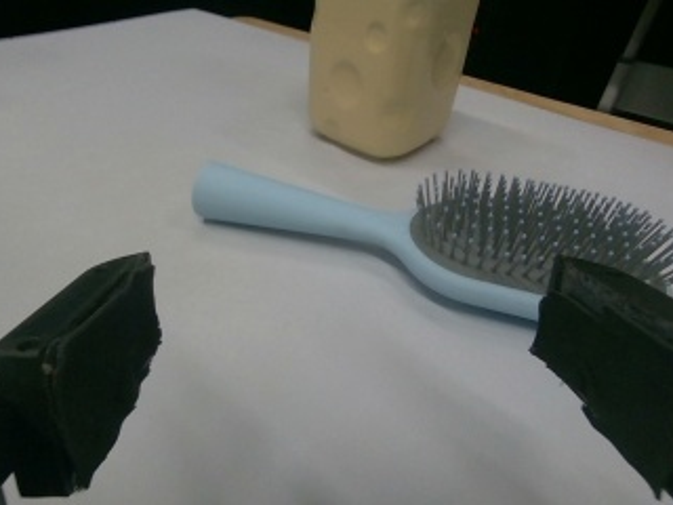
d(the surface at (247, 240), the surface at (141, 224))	2.3 in
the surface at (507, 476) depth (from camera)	5.9 in
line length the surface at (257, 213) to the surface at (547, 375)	5.7 in
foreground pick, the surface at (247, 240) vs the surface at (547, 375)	the surface at (547, 375)
